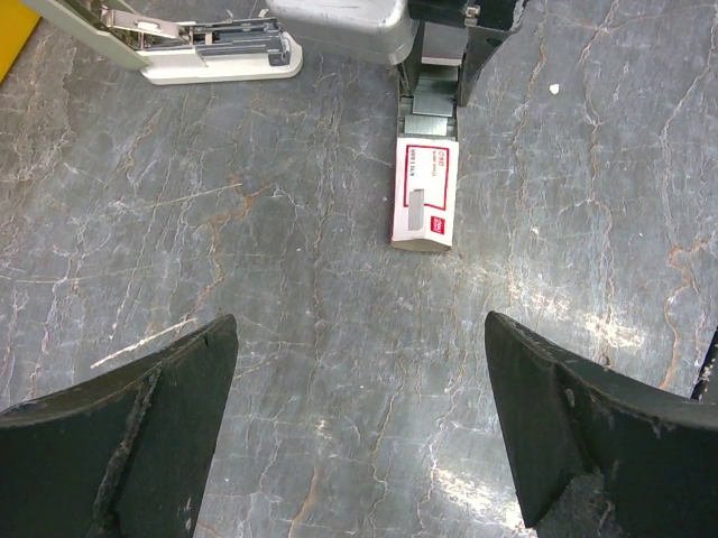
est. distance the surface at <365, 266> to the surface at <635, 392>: 20.1 centimeters
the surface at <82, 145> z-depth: 28.6 centimeters
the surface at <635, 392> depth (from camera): 8.0 centimeters
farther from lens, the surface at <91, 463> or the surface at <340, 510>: the surface at <340, 510>
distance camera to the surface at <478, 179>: 28.1 centimeters
